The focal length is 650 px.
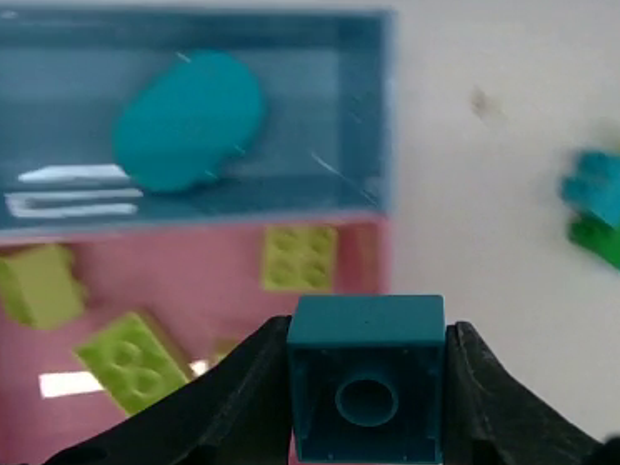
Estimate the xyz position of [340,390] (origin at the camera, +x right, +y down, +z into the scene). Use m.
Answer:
(0.006, 0.031, 0.128)

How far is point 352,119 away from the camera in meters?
0.279

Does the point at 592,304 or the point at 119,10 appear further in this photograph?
the point at 592,304

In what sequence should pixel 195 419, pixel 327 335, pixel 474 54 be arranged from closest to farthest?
pixel 195 419
pixel 327 335
pixel 474 54

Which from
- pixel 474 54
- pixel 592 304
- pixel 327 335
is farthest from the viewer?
pixel 592 304

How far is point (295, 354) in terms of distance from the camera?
5.10 inches

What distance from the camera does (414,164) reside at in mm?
319

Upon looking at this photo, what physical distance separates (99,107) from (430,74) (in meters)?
0.149

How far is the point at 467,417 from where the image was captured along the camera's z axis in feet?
0.287

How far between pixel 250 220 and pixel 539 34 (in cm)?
17.9

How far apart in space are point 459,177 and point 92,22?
17.8cm

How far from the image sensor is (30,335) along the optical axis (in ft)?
0.996

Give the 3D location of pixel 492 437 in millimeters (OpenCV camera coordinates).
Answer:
(23, 26, 79)

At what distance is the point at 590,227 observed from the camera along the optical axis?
32.5 cm

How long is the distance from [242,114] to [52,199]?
88 millimetres

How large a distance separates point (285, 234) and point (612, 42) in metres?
0.194

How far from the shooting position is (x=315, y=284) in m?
0.303

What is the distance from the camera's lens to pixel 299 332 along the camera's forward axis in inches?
5.16

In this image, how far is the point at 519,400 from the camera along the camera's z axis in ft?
0.304

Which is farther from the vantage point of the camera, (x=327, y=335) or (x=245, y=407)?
(x=327, y=335)

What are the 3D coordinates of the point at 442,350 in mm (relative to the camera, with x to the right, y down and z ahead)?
(26, 23, 124)

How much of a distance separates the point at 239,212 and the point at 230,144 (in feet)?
0.116

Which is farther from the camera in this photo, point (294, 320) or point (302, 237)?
point (302, 237)
